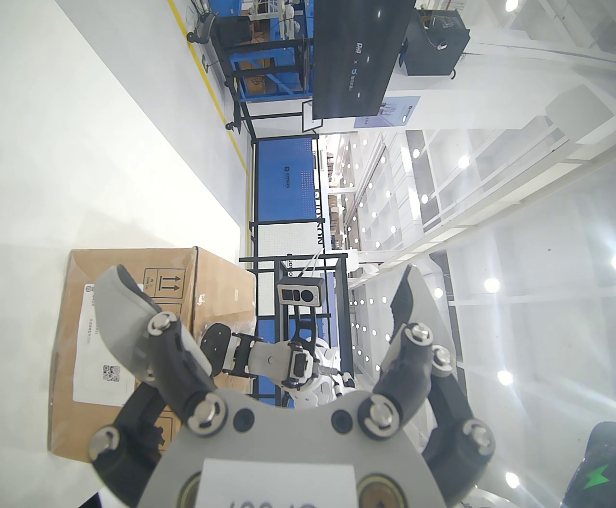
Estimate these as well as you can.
please estimate depth for the point at (225, 40)
1) 21.00 meters
2) 4.41 meters
3) 9.63 meters
4) 2.02 meters
4

Estimate the distance that separates the point at (413, 192) and the point at (193, 176).
1) 5.33 meters
2) 10.11 meters
1

Given the point at (422, 342) and the point at (53, 268), return the one closer to the camera.
1) the point at (422, 342)
2) the point at (53, 268)
1

When you look at this photo, can you tell me which of the two, the point at (193, 176) or the point at (413, 192), is positioned farther away from the camera that took it?
1) the point at (413, 192)
2) the point at (193, 176)
1

Depth of the point at (499, 205) from the viewer?
1) 1.85 meters
2) 0.39 meters
3) 4.04 meters
4) 0.85 meters
3

So how far away from us is the point at (408, 115) in this picture?
1) 5.97 meters
2) 1.88 meters
3) 3.36 meters
3

What's the as-the-crow-flies distance from the point at (408, 115) to the point at (53, 268)?
1) 4.27 meters
2) 2.04 meters
3) 8.93 meters
1

